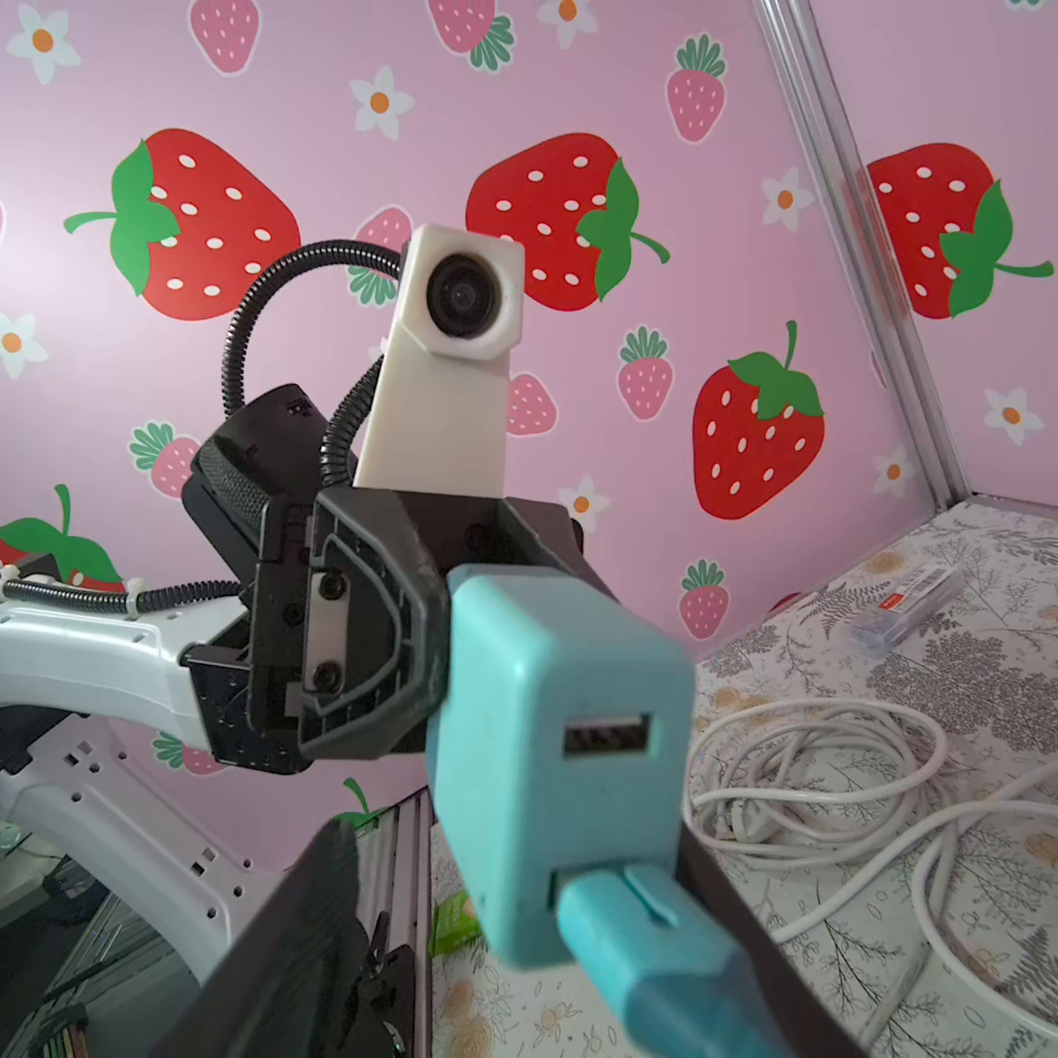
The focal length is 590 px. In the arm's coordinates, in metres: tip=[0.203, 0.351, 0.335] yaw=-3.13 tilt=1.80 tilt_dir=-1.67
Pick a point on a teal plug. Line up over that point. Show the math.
Teal plug: pixel (651, 962)
Going straight down, the gripper lands at: (496, 854)
Gap right in the picture ≈ 0.021 m
Gap up in the picture ≈ -0.031 m
Picture right, in the arm's axes = (cos(yaw), sin(yaw)) = (cos(-3.13), sin(-3.13)) = (-1.000, -0.012)
Picture up, in the arm's axes = (-sin(yaw), cos(yaw)) = (0.012, -1.000)
Move = gap right × picture right + gap up × picture up = 0.021 × (-1.000, -0.012) + (-0.031) × (0.012, -1.000) = (-0.021, 0.031) m
New position = tip + move = (0.203, 0.351) + (-0.021, 0.031) = (0.182, 0.382) m
Distance to move = √((-0.021)² + 0.031²) = 0.037 m
Lined up to begin with (within 0.02 m)? 0.037 ≥ 0.02, so no
